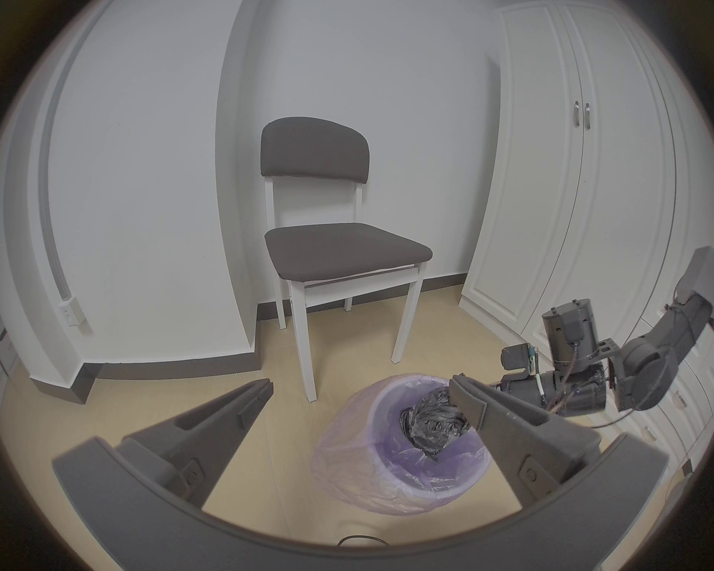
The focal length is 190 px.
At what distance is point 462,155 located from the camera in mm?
820

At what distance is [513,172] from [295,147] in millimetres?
880

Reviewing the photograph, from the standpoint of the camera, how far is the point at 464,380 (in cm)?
8.0

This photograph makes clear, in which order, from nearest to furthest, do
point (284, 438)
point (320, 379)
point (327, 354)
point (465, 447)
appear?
point (465, 447) → point (284, 438) → point (320, 379) → point (327, 354)

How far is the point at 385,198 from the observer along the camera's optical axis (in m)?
0.793

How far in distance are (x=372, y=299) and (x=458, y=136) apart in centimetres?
98.5

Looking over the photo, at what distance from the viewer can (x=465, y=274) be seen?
1.305 metres

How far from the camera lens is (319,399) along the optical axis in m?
0.532

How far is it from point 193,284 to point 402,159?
0.883m

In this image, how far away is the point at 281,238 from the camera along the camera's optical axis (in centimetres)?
46.6

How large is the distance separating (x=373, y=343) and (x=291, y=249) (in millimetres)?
525

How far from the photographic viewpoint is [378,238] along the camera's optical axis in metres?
0.518

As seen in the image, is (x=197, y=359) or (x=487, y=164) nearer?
(x=197, y=359)

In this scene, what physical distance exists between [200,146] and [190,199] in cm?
11.5

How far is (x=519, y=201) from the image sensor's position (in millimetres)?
623

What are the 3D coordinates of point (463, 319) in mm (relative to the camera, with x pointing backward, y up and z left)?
(-949, -174, -577)

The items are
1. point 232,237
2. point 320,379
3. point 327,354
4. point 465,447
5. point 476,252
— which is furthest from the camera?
point 476,252

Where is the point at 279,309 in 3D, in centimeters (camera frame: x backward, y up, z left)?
(-74.1, -9.1, 30.8)

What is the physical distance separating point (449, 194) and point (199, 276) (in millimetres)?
1135

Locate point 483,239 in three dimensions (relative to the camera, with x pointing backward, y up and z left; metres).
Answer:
(-0.835, 0.235, -0.629)

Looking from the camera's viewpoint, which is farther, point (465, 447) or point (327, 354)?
point (327, 354)

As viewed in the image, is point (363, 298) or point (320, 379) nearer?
point (320, 379)

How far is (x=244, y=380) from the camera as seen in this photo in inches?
21.66
